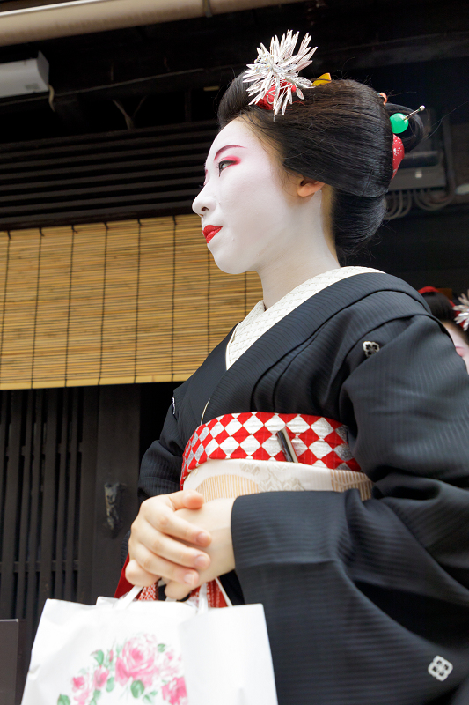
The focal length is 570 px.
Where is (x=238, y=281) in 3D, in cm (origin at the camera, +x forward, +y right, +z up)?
(282, 2, 35)

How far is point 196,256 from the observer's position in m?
2.91

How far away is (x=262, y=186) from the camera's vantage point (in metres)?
1.28

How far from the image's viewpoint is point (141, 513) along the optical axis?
0.98 meters

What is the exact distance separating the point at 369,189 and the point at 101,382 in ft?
6.17

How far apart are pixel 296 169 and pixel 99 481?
2.28 m

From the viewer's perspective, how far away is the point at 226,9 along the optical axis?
7.26 feet

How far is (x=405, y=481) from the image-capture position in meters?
0.89

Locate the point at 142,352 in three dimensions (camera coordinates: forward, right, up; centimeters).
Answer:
(285, -46, 0)

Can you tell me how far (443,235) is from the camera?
3.06 m

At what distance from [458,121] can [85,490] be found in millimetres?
2881

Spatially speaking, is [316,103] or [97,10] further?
[97,10]

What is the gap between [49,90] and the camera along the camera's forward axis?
2.84m

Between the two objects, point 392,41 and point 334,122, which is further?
point 392,41

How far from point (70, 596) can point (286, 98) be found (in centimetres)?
280

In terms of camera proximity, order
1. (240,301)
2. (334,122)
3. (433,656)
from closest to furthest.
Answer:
(433,656) → (334,122) → (240,301)

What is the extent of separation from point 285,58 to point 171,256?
1667 mm

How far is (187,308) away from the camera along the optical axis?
2852 millimetres

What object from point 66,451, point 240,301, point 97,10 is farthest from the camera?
point 66,451

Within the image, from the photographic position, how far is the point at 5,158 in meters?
3.17

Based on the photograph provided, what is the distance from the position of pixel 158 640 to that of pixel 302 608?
0.22 metres

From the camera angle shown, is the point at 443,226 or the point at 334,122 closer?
the point at 334,122

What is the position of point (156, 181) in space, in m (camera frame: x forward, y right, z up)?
(2.94, -0.41, 0.89)
